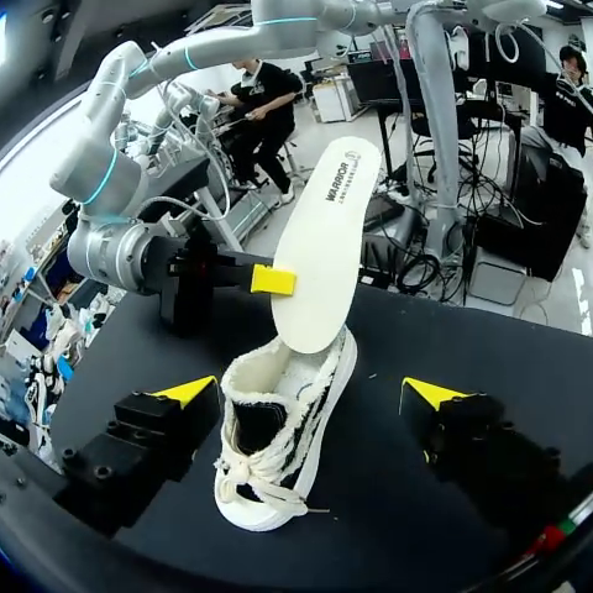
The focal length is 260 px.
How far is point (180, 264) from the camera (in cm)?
23.4
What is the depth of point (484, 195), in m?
1.006
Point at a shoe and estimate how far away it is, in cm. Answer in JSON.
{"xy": [283, 431], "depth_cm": 17.9}
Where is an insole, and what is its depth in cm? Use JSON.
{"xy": [321, 247], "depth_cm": 24.3}
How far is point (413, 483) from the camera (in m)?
0.189
